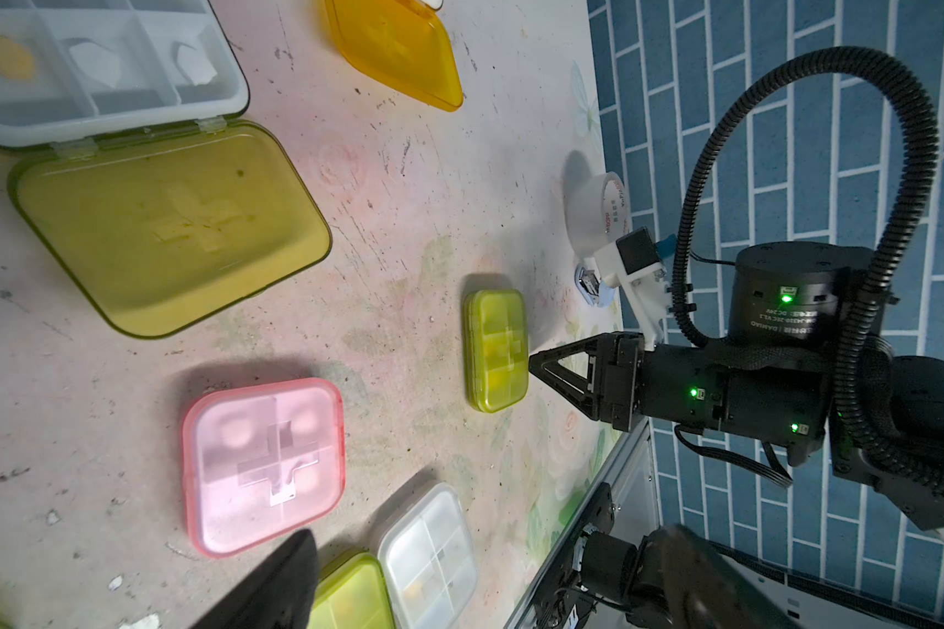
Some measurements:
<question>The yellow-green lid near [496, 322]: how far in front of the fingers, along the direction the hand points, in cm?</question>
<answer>Close to 22.0 cm.</answer>
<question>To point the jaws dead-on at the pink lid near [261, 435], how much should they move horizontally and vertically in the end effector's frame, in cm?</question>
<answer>The alignment correction needed for the pink lid near [261, 435] in the gripper's frame is 11.0 cm to the left and 3.7 cm down.</answer>
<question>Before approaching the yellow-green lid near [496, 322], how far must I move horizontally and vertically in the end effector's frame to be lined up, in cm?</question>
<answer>Move the gripper 0.6 cm to the right and 5.5 cm down.</answer>
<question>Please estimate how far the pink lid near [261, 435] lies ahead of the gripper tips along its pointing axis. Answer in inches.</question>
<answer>Looks like 2.9 in.</answer>
